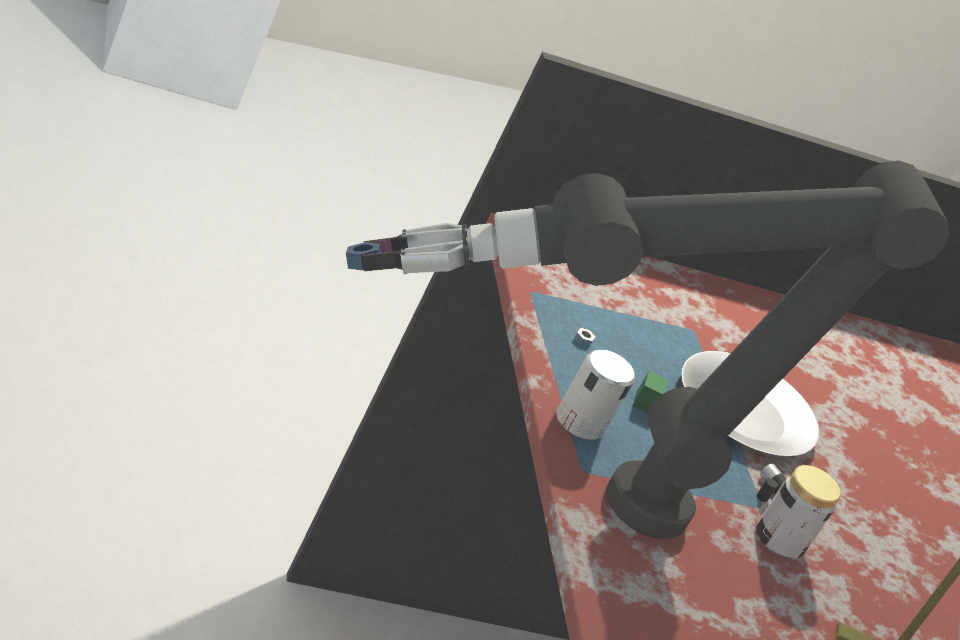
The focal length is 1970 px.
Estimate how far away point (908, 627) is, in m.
2.588
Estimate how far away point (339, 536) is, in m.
3.617
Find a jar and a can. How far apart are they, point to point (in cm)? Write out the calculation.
Jar: pixel (798, 512), depth ~ 266.1 cm
Can: pixel (595, 395), depth ~ 268.9 cm
Offset across the image ~ 31.5 cm
Depth offset = 268.9 - 266.1 = 2.8 cm
Straight-line distance = sqrt(offset across the image**2 + depth offset**2) = sqrt(31.5**2 + 2.8**2) = 31.6 cm
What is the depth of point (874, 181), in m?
2.405
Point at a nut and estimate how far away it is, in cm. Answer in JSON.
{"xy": [358, 253], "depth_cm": 231.7}
